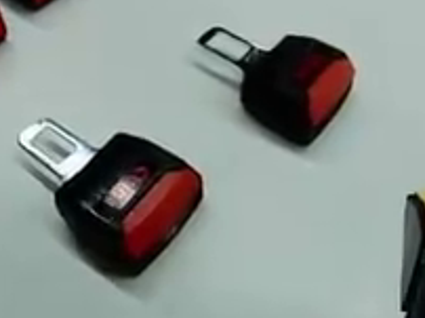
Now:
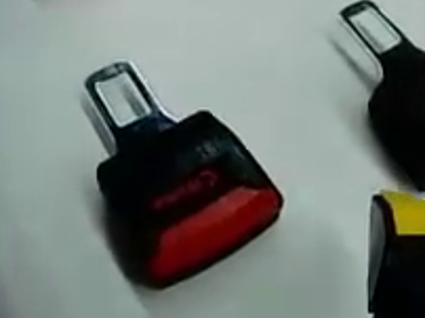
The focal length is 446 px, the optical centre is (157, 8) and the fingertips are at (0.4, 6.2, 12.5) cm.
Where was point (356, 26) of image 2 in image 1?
[212, 47]
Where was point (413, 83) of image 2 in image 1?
[270, 74]
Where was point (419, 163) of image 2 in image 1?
[294, 128]
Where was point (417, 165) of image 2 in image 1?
[293, 130]
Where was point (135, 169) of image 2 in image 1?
[83, 185]
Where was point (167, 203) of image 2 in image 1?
[118, 198]
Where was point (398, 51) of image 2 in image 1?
[250, 56]
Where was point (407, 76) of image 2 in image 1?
[262, 70]
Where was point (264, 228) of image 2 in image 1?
[197, 200]
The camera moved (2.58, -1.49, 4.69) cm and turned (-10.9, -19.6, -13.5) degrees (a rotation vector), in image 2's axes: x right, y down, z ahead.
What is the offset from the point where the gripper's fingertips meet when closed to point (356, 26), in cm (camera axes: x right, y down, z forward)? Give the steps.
Match in image 1: (212, 47)
Lens distortion: large, but it mostly cancels out here
Corrected for the turn = (212, 47) rotated by (10.9, 19.6, 13.5) degrees = (378, -6)
Shift in y = -6 - 26 = -32 px
Pixels from centre = -6 - 8 = -14 px
Depth = (focal length * move down - pixels from centre * move ahead) / shift = (446 * (-1.49) - (-14) * 4.69) / (-32) = (-664.54 - (-65.66)) / (-32) = -598.88 / (-32) = 18.7 cm
Right of the camera: about 9.0 cm
Down from the camera: about 0.8 cm
Offset = (right, down, depth) - fingertips = (9.0, 0.8, 18.7) - (0.4, 6.2, 12.5) = (8.6, -5.4, 6.2) cm
Between the fingers? no
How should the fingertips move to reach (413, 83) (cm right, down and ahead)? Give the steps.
Match in image 1: (270, 74)
Lens distortion: too large to triangulate
Depth by eye: about 14.4 cm
Right of the camera: about 9.5 cm
Down from the camera: about 2.8 cm
Offset = (right, down, depth) - fingertips = (9.5, 2.8, 14.4) - (0.4, 6.2, 12.5) = (9.1, -3.4, 1.9) cm
Between the fingers? no
